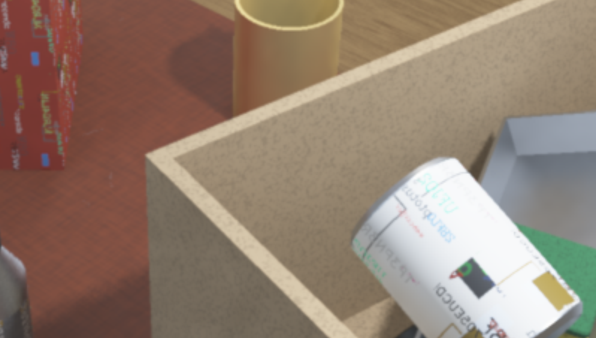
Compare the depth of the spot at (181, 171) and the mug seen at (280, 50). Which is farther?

The mug seen at (280, 50).

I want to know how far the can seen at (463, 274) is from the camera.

0.680 meters.

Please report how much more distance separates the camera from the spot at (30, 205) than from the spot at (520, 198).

0.145 meters.

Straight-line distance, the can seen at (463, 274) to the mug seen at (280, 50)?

0.424 meters.

